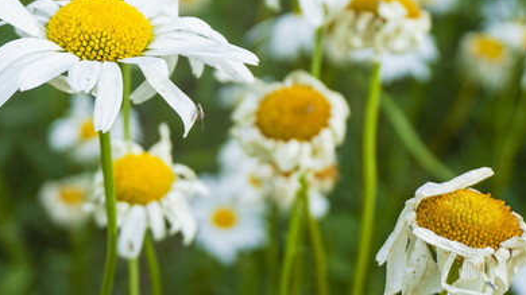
### Give an estimate of the distance between the yellow flower center near (100,28) and point (437,217).
A. 0.074m B. 0.141m
A

### Compared with the yellow disc floret near (468,218), is point (354,34) farther from the camera?
A. No B. Yes
B

### Depth check: which is nearer the camera, point (382,16) or the daisy flower near (93,46)?
A. the daisy flower near (93,46) B. point (382,16)
A

### From where this photo was taken, how far away is the yellow flower center near (100,28)?
A. 0.097m B. 0.242m C. 0.061m D. 0.153m
B

### What's the distance from my viewpoint to point (126,167)?
A. 0.437m B. 0.654m C. 0.292m D. 0.979m
C

### distance from camera to point (437,217)?
A. 0.065m B. 0.122m C. 0.230m D. 0.432m
C

### How far apart, point to point, are the yellow disc floret near (468,218) and the daisy flower near (93,46)?
A. 0.079m B. 0.051m
A

